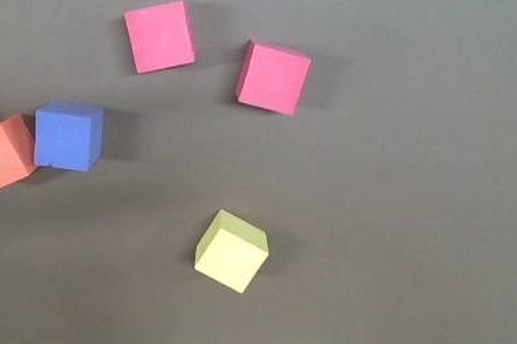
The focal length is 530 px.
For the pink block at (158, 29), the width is 60 millimetres.
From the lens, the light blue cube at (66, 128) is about 554 millimetres away.
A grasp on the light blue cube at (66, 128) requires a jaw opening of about 70 millimetres.
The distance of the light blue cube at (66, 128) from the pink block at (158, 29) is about 140 millimetres.
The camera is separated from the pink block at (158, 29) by 522 millimetres.
